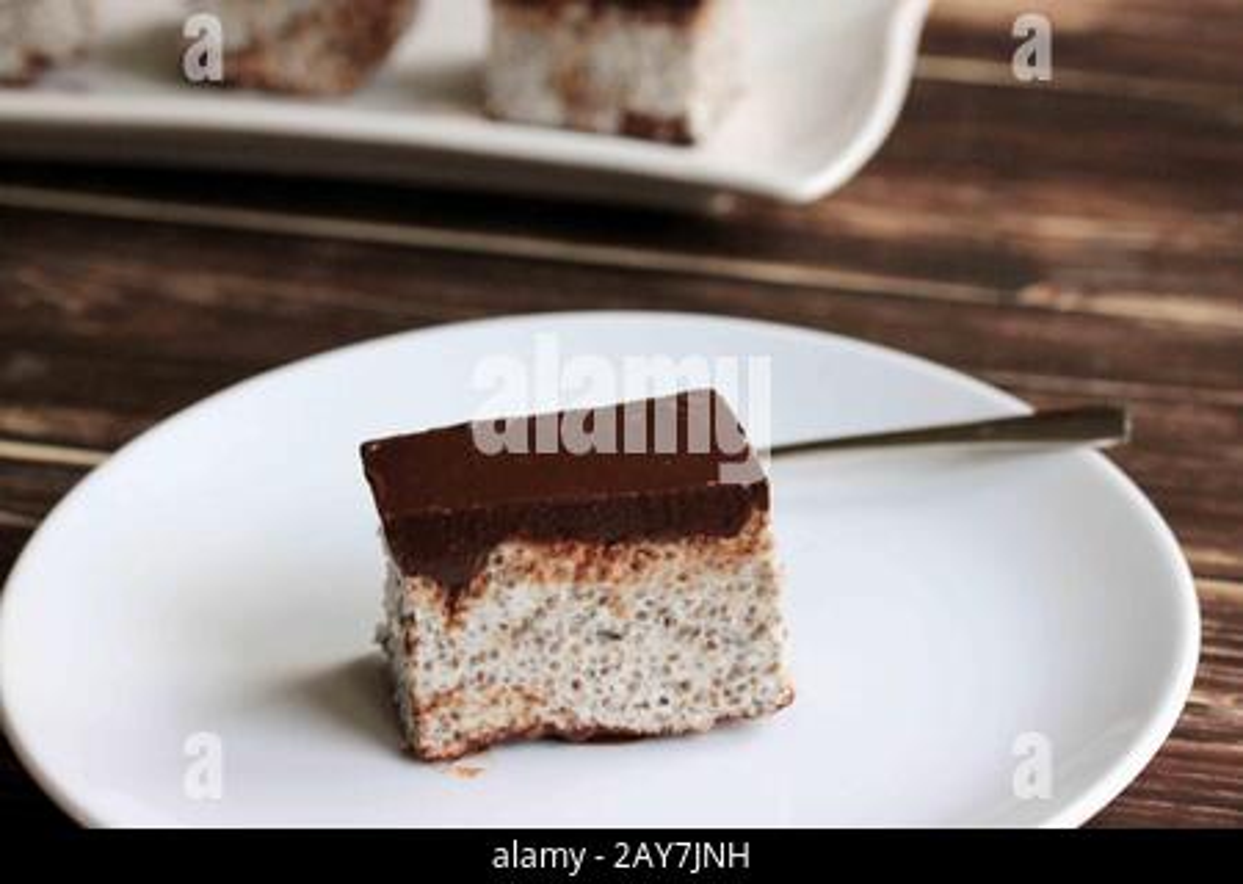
How wide does the dessert slice at column 578, row 575 measure? Answer in mm. ~63 mm
Please tell me the depth of the chocolate glaze topping at column 562, row 482 as seen from the camera. Answer in mm. ~581 mm
